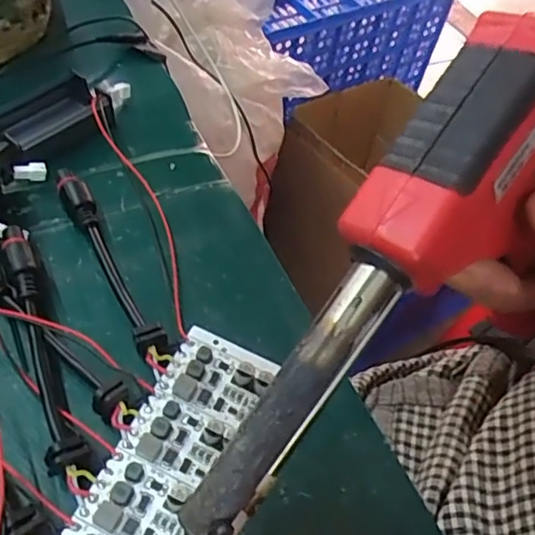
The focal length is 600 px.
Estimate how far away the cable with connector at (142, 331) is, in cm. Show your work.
Endpoints: (62, 170), (165, 368)
Actual size ~ 8.6 cm
Apparent size = sqrt((165 - 62)**2 + (368 - 170)**2) = 223 px
Distance = focal length * actual size / apparent size = 600 * 8.6 / 223 = 23.1 cm
